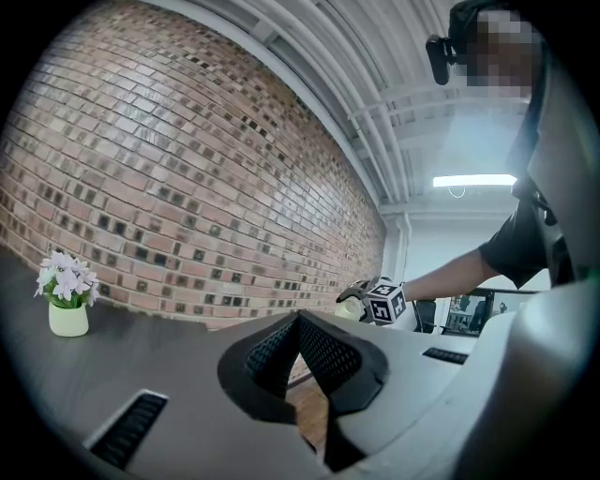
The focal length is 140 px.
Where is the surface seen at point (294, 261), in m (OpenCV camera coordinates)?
(-0.031, 0.151, 0.915)

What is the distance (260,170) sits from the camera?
0.703 metres

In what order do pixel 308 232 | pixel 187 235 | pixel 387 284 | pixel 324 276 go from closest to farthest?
pixel 387 284
pixel 187 235
pixel 308 232
pixel 324 276

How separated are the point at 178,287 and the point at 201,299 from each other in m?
0.112

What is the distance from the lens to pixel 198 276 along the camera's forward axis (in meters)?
0.516

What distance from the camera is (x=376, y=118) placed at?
3.579 ft

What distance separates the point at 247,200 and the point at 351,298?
2.030ft

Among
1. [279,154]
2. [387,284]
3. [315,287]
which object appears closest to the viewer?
[387,284]

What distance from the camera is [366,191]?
73.02 inches

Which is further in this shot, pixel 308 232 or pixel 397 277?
pixel 397 277

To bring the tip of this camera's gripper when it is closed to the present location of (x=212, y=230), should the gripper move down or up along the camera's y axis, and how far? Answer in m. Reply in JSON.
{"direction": "up", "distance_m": 0.087}

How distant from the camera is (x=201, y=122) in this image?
0.458 metres

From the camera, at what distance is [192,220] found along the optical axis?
496 mm

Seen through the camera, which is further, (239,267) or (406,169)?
(406,169)

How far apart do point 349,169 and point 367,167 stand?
699 millimetres

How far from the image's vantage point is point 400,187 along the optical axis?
6.069 feet

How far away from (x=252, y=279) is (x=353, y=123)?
1601mm

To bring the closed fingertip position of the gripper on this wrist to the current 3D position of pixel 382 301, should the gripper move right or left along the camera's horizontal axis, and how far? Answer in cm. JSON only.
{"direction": "right", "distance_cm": 17.7}

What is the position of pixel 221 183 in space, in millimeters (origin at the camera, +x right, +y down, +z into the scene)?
(-351, -248, 570)

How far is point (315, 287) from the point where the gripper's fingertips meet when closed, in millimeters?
1042

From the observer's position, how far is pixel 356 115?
101.6 cm

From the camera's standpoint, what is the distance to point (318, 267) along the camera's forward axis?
1.098 metres

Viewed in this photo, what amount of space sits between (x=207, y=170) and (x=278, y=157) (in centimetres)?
42.5

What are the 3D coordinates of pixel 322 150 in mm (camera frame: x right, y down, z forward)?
(192, -750, 1091)

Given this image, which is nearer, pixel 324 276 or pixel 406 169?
pixel 324 276

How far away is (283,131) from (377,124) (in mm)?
1114

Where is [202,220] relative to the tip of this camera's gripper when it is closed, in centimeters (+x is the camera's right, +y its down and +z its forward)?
(-41.6, -12.6, 41.3)
